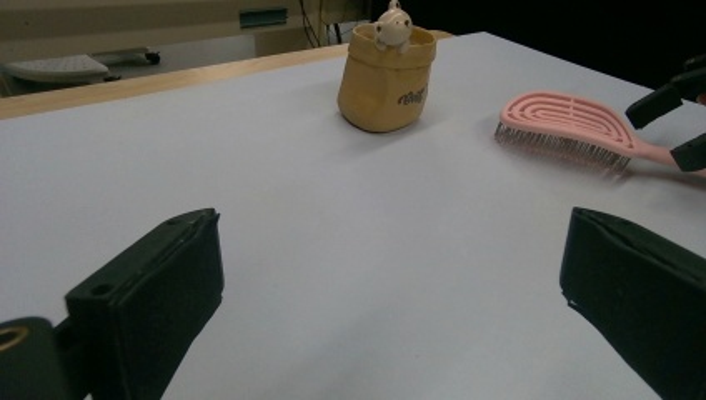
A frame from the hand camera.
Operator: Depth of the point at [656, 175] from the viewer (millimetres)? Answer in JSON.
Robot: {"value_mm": 325}
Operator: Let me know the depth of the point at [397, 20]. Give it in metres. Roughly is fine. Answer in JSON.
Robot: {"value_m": 0.27}
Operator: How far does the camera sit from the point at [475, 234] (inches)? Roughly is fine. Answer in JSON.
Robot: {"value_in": 10}
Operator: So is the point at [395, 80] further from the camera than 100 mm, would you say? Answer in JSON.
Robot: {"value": true}
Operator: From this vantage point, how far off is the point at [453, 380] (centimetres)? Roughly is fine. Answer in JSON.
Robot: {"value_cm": 16}
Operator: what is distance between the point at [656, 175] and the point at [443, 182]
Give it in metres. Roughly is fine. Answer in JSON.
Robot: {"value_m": 0.21}
